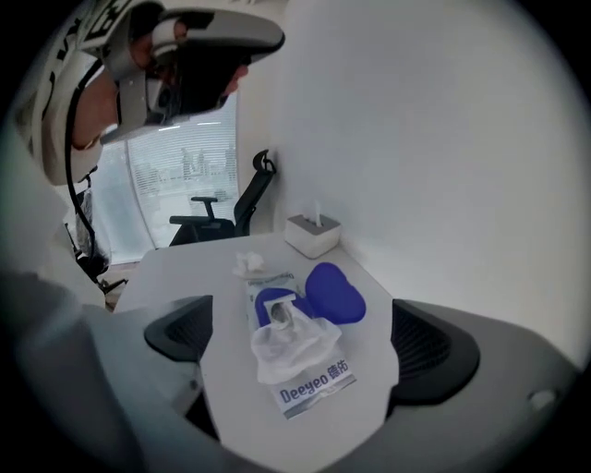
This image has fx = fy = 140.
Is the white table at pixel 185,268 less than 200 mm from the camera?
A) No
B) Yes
A
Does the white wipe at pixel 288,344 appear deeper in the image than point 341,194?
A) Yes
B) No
B
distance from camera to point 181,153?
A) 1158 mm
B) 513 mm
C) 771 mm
A
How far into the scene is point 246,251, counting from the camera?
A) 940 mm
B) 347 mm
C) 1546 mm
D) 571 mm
B
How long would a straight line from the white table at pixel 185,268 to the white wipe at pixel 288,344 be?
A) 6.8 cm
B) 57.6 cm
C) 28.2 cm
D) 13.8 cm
C
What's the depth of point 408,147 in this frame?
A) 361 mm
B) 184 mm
B
